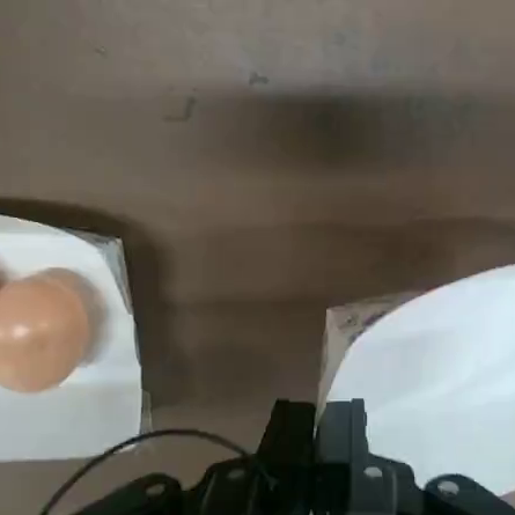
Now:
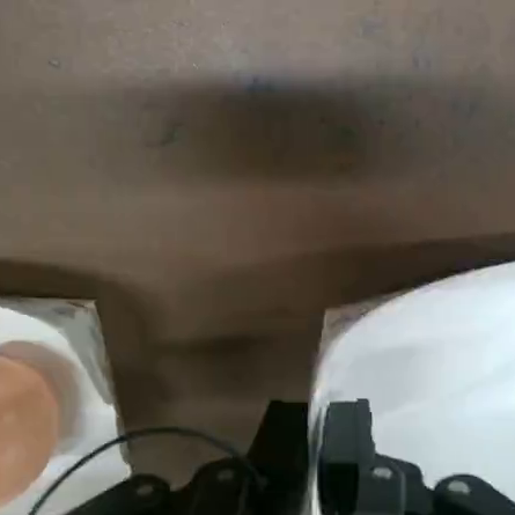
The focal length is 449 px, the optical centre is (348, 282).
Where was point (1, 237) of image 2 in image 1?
[52, 185]
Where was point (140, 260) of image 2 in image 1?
[158, 210]
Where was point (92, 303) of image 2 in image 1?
[119, 239]
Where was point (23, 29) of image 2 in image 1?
[81, 27]
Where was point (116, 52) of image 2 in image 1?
[148, 47]
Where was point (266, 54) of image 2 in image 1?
[262, 54]
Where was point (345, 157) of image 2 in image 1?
[322, 138]
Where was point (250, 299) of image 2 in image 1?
[243, 247]
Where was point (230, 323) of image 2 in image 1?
[226, 266]
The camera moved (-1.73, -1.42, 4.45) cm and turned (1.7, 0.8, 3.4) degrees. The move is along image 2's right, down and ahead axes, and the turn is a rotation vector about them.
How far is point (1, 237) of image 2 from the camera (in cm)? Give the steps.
In image 1: (52, 185)
Lens distortion: small
With the camera's turn undone = (52, 185) rotated by (-1.7, -0.8, -3.4) degrees = (40, 216)
Disparity in x = 40 - 1 = 39 px
Pixels from centre = 40 - 348 = -308 px
Depth = (focal length × move right - pixels from centre × move ahead) / disparity = (449 × (-1.73) - (-308) × 4.45) / 39 = (-776.77 - (-1370.6)) / 39 = 593.83 / 39 = 15.2 cm
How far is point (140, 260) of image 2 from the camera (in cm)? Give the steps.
In image 1: (158, 210)
Lens distortion: small
With the camera's turn undone = (158, 210) rotated by (-1.7, -0.8, -3.4) degrees = (148, 235)
Disparity in y = 235 - 260 = -25 px
Pixels from centre = 235 - 282 = -47 px
Depth = (focal length × move down - pixels from centre × move ahead) / disparity = (449 × (-1.42) - (-47) × 4.45) / (-25) = (-637.58 - (-209.15)) / (-25) = -428.43 / (-25) = 17.1 cm
